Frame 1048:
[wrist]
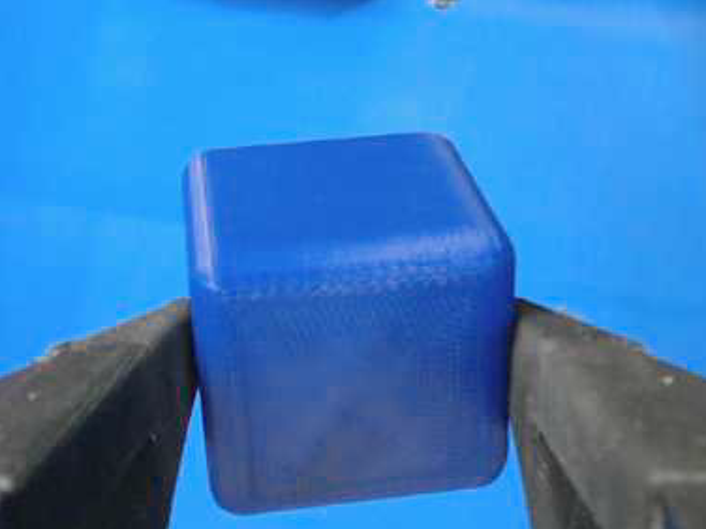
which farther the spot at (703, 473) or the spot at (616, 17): The spot at (616, 17)
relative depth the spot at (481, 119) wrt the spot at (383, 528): 15 cm
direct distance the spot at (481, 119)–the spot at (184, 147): 15 cm
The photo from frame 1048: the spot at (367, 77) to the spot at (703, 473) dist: 55 cm
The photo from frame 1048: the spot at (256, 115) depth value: 60 cm
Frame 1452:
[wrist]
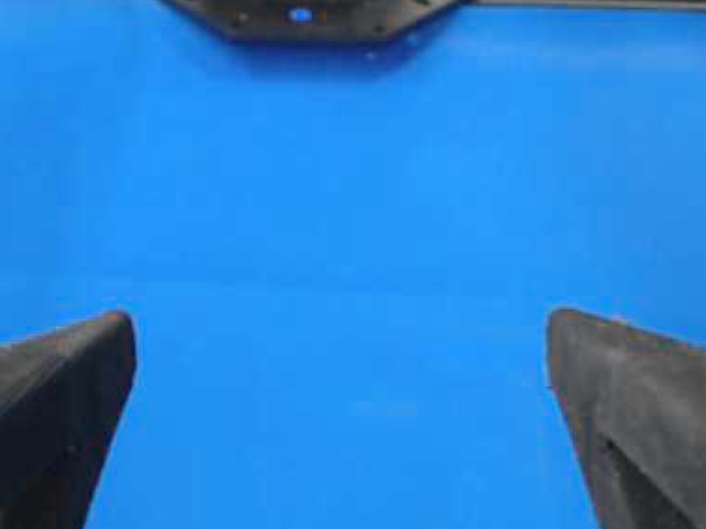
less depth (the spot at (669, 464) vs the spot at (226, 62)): The spot at (669, 464)
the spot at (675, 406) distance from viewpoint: 11 cm
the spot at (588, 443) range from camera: 14 cm
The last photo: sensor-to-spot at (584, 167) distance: 61 cm
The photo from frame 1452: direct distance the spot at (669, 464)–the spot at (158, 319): 43 cm
